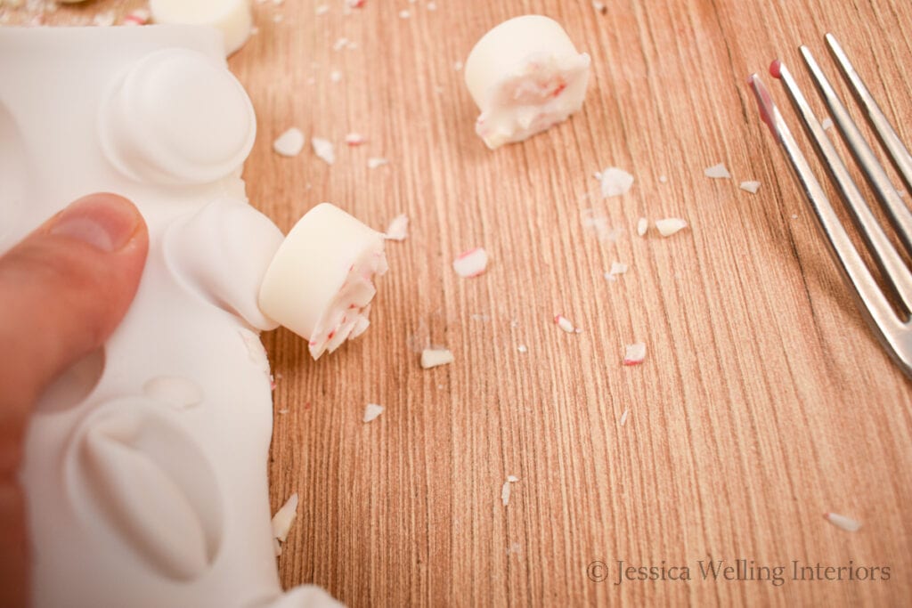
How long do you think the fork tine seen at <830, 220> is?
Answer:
That's around 1.9 in.
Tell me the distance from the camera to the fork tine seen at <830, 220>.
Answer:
The fork tine seen at <830, 220> sits about 6.2 in away.
